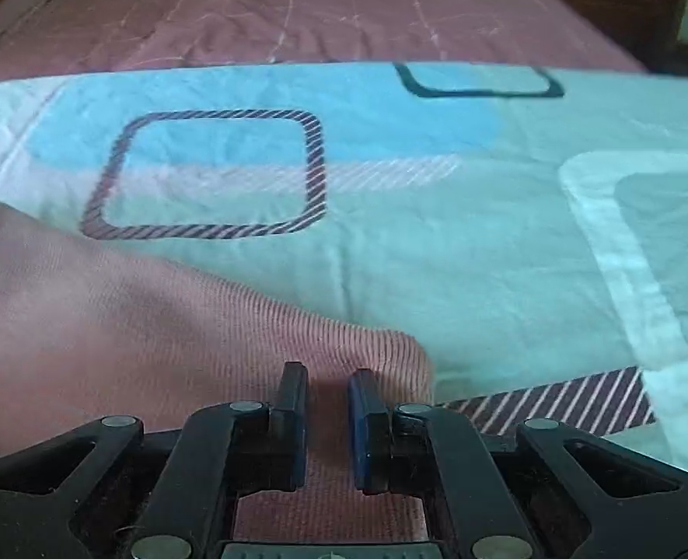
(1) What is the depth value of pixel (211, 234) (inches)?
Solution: 8.9 inches
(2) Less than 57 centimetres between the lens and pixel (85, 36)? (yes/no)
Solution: no
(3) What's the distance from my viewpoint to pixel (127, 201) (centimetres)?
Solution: 24.2 centimetres
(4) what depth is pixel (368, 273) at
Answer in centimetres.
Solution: 21.2 centimetres
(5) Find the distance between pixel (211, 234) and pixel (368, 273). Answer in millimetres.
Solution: 65 millimetres
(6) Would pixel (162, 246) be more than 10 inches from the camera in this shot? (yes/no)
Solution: no
